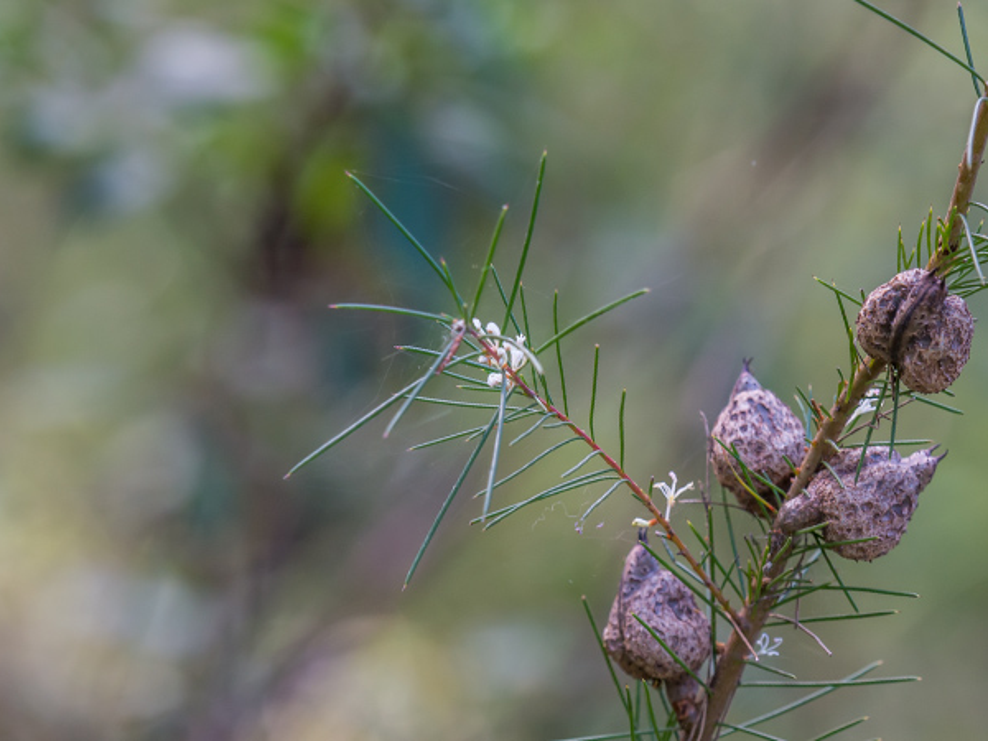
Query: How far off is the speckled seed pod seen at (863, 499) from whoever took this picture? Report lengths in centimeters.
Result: The speckled seed pod seen at (863, 499) sits about 20.5 cm away.
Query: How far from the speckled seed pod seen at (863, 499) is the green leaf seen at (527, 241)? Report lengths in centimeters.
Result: It's about 6.9 cm.
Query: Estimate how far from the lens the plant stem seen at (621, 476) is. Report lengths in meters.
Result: Approximately 0.211 m.
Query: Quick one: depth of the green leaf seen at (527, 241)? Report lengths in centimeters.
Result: Around 18.8 cm.
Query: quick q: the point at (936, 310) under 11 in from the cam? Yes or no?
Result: yes
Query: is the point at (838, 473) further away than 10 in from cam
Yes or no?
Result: no
